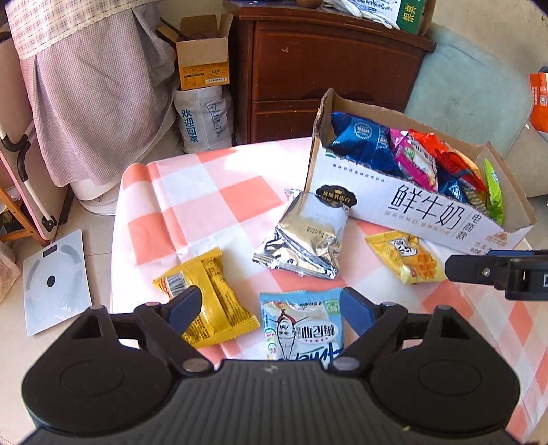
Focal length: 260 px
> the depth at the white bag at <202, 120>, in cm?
Around 63.4 centimeters
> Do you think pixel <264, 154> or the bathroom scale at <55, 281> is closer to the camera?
Pixel <264, 154>
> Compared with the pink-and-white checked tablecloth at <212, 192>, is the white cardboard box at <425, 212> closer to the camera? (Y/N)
Y
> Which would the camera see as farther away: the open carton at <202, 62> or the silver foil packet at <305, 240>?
The open carton
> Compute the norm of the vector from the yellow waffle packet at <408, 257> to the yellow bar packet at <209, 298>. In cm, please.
Around 18.4 centimeters
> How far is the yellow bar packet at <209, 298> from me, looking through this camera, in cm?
Around 19.0 centimeters
